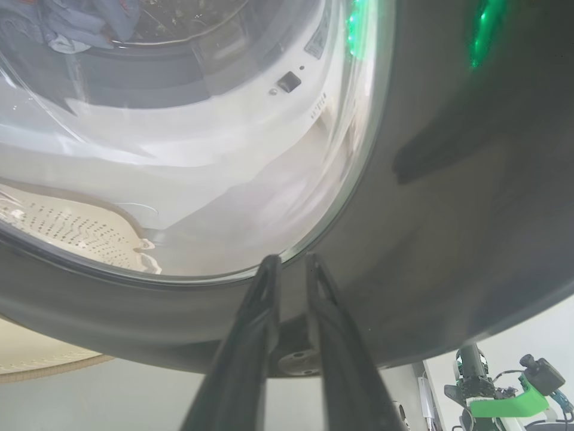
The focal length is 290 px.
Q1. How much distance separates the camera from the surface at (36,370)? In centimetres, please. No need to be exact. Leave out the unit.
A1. 44

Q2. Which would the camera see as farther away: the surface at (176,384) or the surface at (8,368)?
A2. surface at (176,384)

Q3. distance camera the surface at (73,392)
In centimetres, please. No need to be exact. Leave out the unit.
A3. 46

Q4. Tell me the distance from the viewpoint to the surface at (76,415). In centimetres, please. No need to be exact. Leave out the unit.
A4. 44

